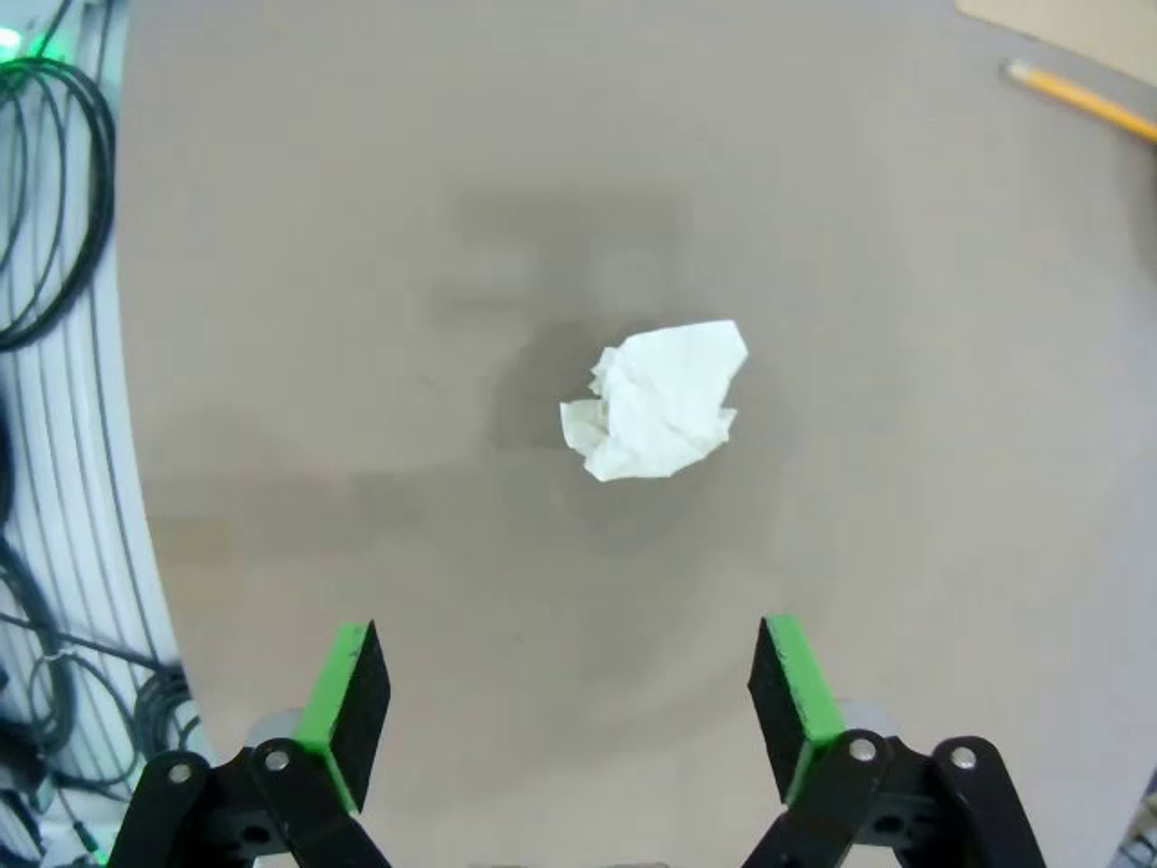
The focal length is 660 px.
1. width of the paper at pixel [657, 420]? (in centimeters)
roughly 5.5 cm
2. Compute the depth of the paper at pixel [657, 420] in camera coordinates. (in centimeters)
roughly 20.3 cm
